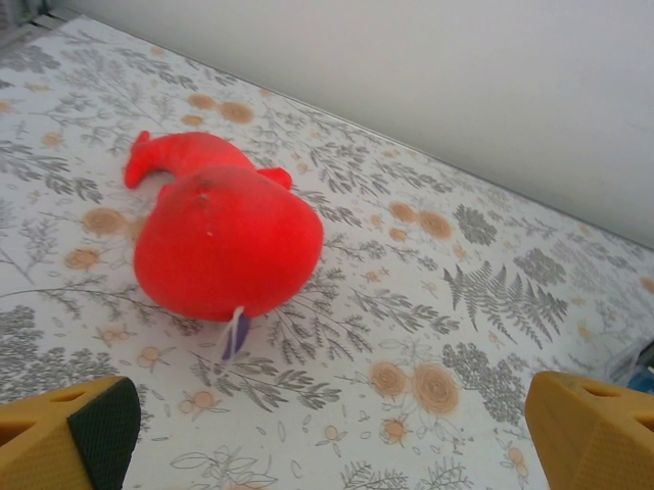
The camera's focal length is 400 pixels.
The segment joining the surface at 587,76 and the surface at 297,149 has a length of 36.4 centimetres.
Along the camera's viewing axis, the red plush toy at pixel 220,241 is 23.4 centimetres out.
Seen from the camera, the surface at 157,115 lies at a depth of 42.1 centimetres.
